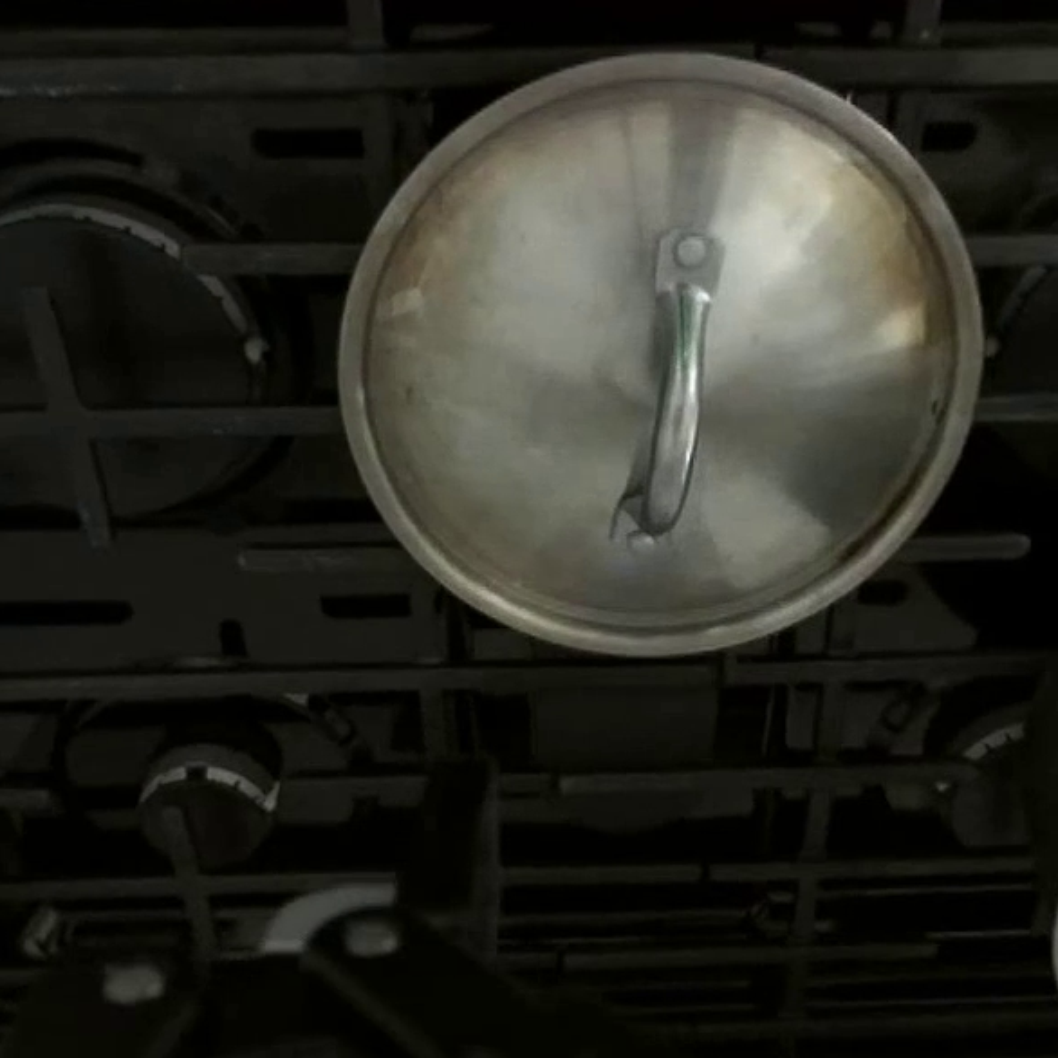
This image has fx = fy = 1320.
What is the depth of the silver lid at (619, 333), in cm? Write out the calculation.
True span ≈ 17.9 cm
Endpoints: (382, 215), (936, 492)
Span in the image = √((936 - 382)² + (492 - 215)²) = 619 px
Distance = focal length · true span / span in the image = 1320 · 17.9 / 619 = 38.2 cm
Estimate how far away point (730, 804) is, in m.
0.527
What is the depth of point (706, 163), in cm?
36.3
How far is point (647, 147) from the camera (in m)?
0.360
